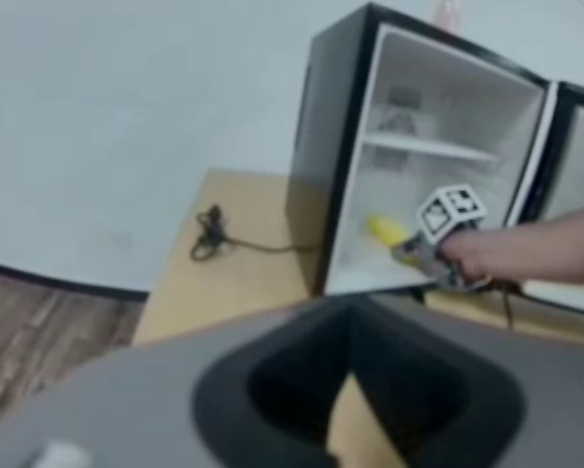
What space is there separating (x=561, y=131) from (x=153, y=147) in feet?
4.054

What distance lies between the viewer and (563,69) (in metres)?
0.963

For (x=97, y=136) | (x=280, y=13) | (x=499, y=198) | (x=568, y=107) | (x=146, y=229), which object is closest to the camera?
(x=568, y=107)

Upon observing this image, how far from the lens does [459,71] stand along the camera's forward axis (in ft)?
1.205

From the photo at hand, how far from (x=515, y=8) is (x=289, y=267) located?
1.639m

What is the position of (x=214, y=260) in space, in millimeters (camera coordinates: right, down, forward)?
(-159, 57, 584)

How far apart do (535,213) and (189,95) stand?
1.098 meters

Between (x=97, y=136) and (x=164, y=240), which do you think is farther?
(x=164, y=240)

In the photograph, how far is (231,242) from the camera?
643 millimetres

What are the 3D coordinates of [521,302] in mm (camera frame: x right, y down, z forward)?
(517, 192, 515)

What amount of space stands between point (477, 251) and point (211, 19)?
105.0 cm

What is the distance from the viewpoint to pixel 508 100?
0.399 m

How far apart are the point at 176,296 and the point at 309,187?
30.2 centimetres

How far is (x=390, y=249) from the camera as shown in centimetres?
54.1

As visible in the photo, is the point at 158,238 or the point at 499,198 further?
the point at 158,238

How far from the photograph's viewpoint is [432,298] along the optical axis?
53.9cm

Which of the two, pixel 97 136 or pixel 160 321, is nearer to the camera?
pixel 160 321

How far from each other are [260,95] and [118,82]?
538 mm

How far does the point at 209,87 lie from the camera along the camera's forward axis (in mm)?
899

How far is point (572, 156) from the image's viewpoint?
327 mm

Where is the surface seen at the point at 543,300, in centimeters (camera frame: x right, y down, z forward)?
(48.4, 16.6, 42.0)

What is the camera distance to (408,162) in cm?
59.5

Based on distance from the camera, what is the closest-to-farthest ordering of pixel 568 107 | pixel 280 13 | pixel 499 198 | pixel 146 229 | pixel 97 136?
pixel 568 107 → pixel 499 198 → pixel 280 13 → pixel 97 136 → pixel 146 229
